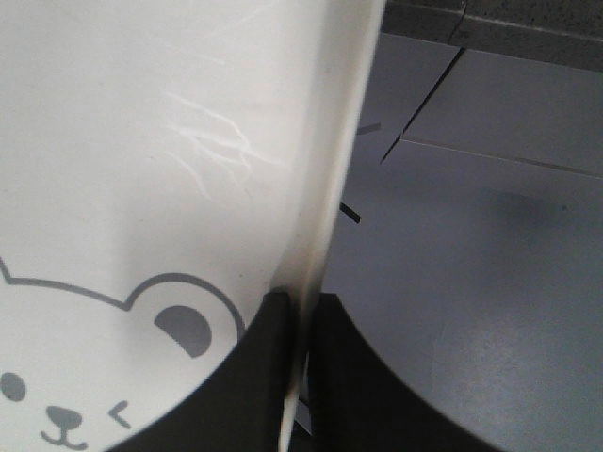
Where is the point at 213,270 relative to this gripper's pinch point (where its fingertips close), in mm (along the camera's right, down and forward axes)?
(-23, -13, 8)

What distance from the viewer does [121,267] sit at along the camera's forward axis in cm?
13.1

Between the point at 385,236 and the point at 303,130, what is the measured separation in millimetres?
954

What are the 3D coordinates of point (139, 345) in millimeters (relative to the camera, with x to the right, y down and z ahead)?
(-46, 40, 136)

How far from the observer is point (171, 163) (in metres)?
0.12

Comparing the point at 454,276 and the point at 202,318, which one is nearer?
the point at 202,318

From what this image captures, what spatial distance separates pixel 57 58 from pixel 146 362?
8.7 cm

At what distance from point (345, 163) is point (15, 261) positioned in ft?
0.32

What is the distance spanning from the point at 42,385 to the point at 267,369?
0.10 metres

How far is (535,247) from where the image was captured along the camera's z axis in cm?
99.6

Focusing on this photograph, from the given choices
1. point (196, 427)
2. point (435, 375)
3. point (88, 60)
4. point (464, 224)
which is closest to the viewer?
point (196, 427)

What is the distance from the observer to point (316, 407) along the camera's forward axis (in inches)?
3.59

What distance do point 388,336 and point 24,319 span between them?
1.06 metres

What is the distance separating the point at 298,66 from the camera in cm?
11.8

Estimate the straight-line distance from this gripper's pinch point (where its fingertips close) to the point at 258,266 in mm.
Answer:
19

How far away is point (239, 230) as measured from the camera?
0.12 m

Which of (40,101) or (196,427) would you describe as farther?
(40,101)

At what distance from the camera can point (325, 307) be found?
10.6cm

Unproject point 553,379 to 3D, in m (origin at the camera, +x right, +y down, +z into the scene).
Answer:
(0.564, 0.380, 1.036)

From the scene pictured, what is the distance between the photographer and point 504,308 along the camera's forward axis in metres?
1.04

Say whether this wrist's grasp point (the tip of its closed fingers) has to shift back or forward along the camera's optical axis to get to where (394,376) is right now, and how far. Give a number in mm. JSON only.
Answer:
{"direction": "back", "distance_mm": 41}

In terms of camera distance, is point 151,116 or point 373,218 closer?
point 151,116

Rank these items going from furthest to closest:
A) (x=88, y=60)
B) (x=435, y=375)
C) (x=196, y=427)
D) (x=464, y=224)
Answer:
(x=435, y=375)
(x=464, y=224)
(x=88, y=60)
(x=196, y=427)

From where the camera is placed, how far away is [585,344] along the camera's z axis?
3.336ft

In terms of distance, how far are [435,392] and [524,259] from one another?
0.36m

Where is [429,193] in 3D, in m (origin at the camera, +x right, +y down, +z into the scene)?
(0.273, -0.031, 0.975)

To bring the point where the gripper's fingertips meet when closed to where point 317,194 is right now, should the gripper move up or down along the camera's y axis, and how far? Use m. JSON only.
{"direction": "up", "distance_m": 0.034}
